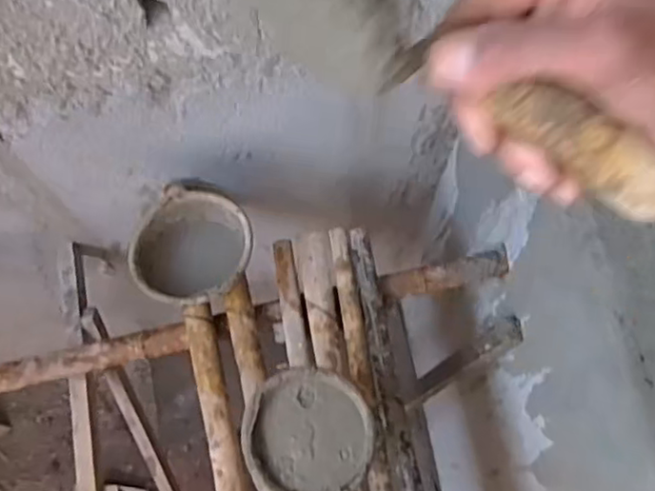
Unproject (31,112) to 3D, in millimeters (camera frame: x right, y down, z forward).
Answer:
(-580, -261, 1267)

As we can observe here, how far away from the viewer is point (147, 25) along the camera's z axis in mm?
1149

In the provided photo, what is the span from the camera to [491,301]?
173.3 cm

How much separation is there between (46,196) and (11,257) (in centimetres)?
37.7

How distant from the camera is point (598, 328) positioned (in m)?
1.142

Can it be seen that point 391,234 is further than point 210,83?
Yes

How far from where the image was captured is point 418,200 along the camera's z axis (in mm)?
2186

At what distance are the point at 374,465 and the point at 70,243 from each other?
1.047 metres

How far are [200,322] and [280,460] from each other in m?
0.389

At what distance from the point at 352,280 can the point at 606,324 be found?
60.5 centimetres

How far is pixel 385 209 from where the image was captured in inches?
86.98

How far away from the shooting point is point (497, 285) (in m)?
1.672

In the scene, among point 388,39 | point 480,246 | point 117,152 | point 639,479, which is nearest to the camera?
point 388,39

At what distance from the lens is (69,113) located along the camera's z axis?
129.4 centimetres

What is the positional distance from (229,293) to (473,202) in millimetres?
696

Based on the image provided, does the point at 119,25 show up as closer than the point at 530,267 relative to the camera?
Yes

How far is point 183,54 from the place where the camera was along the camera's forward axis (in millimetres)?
1236

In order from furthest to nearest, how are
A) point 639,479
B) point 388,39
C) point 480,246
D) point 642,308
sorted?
point 480,246
point 639,479
point 642,308
point 388,39

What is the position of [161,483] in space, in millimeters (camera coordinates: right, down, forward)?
(-503, 722, 1954)

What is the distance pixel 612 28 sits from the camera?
23.9 cm

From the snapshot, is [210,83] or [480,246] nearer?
[210,83]

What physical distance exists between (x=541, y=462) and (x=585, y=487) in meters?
0.250

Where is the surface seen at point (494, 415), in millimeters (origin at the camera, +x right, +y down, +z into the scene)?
(502, 510, 1938)
